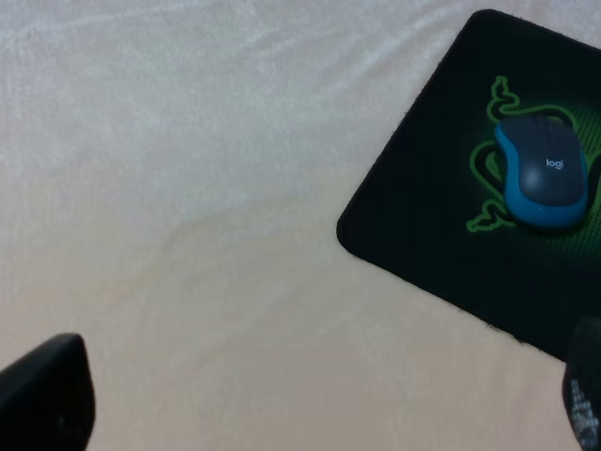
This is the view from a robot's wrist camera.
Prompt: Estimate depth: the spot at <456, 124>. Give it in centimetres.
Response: 43.7 cm

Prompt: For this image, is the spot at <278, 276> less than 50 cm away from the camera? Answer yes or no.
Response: yes

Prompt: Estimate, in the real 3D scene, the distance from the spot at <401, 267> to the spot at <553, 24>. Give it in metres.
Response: 0.278 m

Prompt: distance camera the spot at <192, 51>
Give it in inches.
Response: 18.7 in

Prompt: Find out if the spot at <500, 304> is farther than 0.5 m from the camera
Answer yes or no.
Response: no

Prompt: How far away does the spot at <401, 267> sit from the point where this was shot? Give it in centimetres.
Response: 37.6 cm

